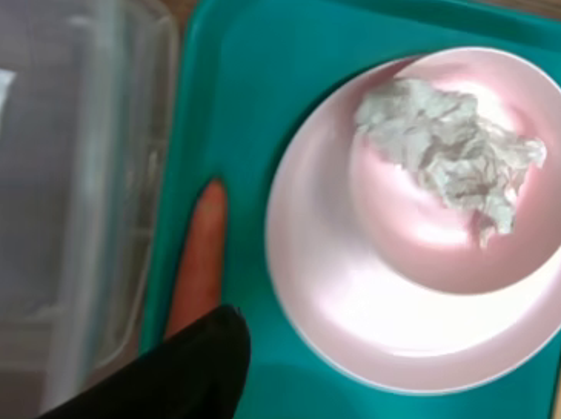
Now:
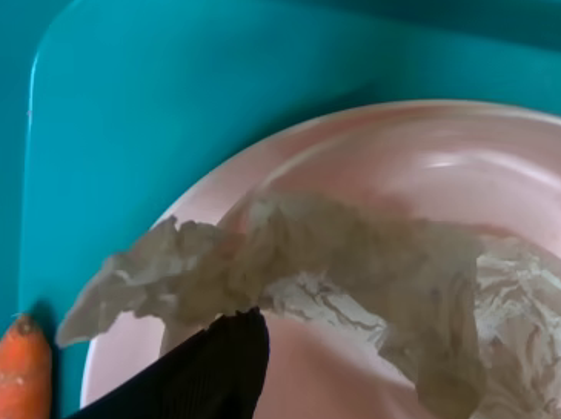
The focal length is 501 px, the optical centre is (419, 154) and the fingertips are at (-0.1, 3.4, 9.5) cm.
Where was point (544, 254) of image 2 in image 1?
[492, 123]
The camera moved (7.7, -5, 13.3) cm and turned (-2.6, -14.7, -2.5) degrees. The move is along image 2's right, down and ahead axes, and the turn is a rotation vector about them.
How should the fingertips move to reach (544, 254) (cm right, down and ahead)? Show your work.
Same point in image 1: (492, 123)
Lens distortion: small
With the camera's turn undone = (492, 123) rotated by (2.6, 14.7, 2.5) degrees = (634, 103)
Disparity in y = 103 - 254 = -151 px
Pixels from centre = 103 - 154 = -51 px
Depth = (focal length * move down - pixels from centre * move ahead) / disparity = (501 * (-5) - (-51) * 13.3) / (-151) = (-2505 - (-678.3)) / (-151) = -1826.7 / (-151) = 12.1 cm
Right of the camera = (x - centre x) * depth / focal length = (544 - 419) * 12.1 / 501 = 3.0 cm
Down from the camera = (y - centre y) * depth / focal length = (254 - 154) * 12.1 / 501 = 2.4 cm
Offset = (right, down, depth) - fingertips = (3.0, 2.4, 12.1) - (-0.1, 3.4, 9.5) = (3.1, -1.0, 2.6) cm
Between the fingers? no
